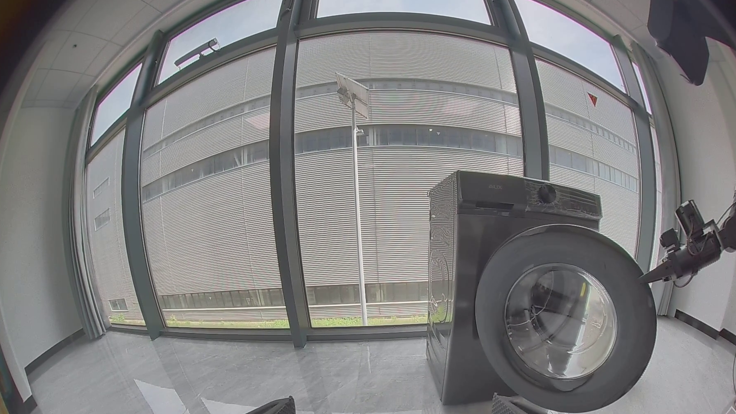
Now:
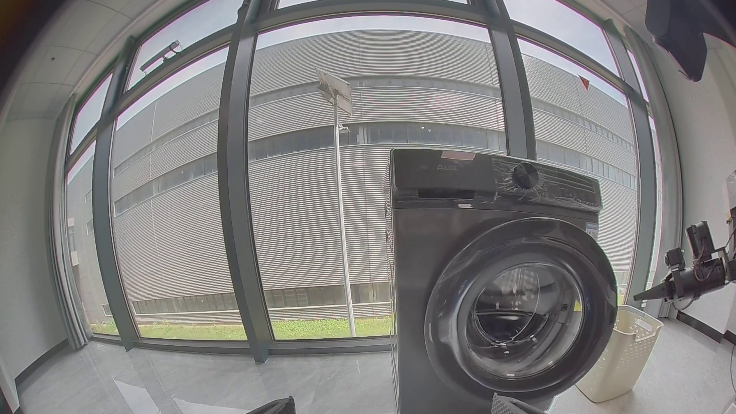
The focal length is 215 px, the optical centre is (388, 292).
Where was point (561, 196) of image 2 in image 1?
[572, 209]
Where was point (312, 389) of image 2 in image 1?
[354, 370]
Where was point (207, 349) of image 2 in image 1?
[242, 337]
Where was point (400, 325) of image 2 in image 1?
[456, 302]
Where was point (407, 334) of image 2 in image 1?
[460, 309]
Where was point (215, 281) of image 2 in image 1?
[256, 271]
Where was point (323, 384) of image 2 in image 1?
[364, 364]
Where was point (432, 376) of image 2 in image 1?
[475, 345]
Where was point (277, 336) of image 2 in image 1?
[314, 324]
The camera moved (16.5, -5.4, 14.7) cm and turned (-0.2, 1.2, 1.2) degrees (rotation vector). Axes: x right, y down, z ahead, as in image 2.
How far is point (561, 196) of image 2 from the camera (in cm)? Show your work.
Same point in image 1: (572, 209)
Lens distortion: too large to triangulate
Depth ≈ 40.1 cm
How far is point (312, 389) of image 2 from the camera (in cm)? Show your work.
Same point in image 1: (354, 370)
Lens distortion: too large to triangulate
Depth ≈ 90.2 cm
